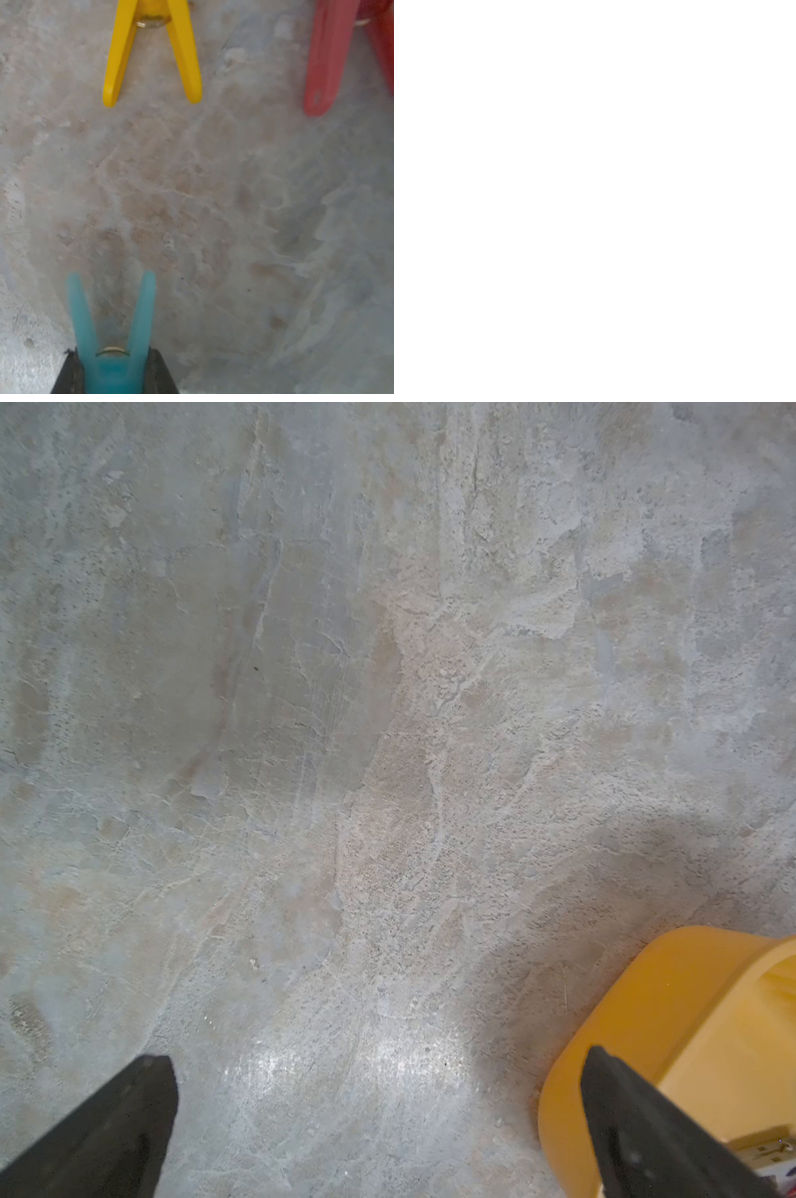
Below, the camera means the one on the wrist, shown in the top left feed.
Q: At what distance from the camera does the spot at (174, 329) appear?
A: about 4.1 inches
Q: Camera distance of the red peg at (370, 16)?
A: about 4.1 inches
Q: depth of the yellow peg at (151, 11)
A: about 3.5 inches
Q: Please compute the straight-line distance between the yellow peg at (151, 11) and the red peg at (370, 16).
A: about 2.5 inches
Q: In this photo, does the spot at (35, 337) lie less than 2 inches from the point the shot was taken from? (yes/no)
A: no
